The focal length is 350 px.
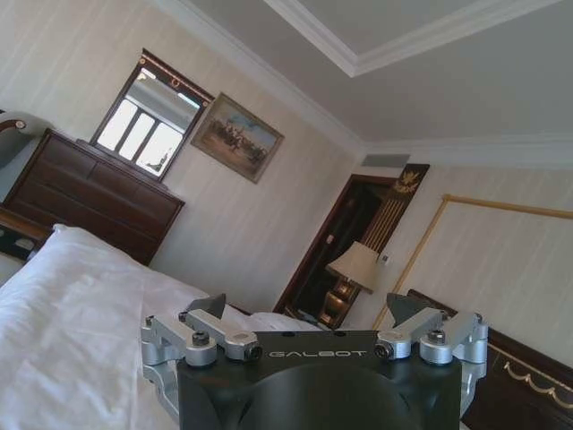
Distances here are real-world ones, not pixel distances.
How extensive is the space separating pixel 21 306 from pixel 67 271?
30.7cm

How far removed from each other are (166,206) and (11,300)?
7.352 feet

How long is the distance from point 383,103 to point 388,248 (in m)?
1.271

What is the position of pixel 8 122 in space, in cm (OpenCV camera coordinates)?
(-185.6, -65.1, 231.9)

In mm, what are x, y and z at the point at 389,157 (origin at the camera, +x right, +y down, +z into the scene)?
(1070, -667, 3728)

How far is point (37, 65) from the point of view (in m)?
2.923

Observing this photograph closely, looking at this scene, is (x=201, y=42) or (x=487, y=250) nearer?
(x=487, y=250)

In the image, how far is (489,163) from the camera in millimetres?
2635

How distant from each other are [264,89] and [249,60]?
1.021 feet

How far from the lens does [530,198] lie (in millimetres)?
2237

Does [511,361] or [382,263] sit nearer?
[511,361]

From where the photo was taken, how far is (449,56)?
2.139m

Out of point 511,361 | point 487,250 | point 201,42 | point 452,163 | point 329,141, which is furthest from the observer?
point 329,141

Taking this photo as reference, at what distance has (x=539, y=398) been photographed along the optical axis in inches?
66.17

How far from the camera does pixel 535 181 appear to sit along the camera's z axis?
2.259 meters

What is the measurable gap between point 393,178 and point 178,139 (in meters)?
2.135

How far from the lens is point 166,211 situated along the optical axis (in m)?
3.058

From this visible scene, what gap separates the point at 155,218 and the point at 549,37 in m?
2.883

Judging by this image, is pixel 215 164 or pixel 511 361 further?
pixel 215 164

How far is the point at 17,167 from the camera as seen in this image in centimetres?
292.2

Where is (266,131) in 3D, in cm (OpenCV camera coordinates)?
(-23.5, -94.6, 374.8)

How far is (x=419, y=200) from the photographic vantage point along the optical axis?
9.985ft

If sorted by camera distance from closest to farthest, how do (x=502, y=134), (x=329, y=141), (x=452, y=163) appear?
(x=502, y=134) → (x=452, y=163) → (x=329, y=141)
